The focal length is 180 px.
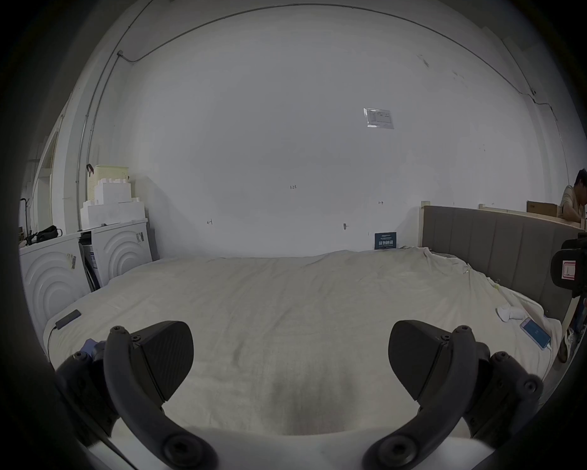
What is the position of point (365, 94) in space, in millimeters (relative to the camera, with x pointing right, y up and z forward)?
(545, 1055, 998)

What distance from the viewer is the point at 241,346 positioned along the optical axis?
38.6 cm

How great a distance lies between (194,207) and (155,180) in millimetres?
513

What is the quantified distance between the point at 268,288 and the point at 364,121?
1.243 m

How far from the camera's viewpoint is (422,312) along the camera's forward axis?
0.432 metres

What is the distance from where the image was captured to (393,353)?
0.072 m

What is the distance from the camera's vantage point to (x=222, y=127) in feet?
3.649

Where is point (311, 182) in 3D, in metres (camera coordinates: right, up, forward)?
(0.121, 0.347, 1.156)

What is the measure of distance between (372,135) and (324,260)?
0.933 m

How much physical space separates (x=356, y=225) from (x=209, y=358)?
112.3 centimetres

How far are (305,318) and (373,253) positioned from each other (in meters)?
0.733

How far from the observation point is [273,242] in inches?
48.63

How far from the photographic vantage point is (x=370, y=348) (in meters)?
0.355

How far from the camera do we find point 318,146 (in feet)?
3.637

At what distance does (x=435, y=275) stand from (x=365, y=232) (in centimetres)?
61.4

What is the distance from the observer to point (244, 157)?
114.9cm

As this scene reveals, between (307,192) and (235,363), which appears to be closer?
(235,363)

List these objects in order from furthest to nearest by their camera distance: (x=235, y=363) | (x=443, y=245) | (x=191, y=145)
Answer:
1. (x=191, y=145)
2. (x=443, y=245)
3. (x=235, y=363)

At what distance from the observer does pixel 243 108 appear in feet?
3.533

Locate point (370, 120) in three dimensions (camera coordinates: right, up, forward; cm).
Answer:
(55.9, 82.5, 104.2)

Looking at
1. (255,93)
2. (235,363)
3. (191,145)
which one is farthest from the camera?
(191,145)

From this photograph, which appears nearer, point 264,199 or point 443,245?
point 443,245

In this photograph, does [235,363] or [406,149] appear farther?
[406,149]
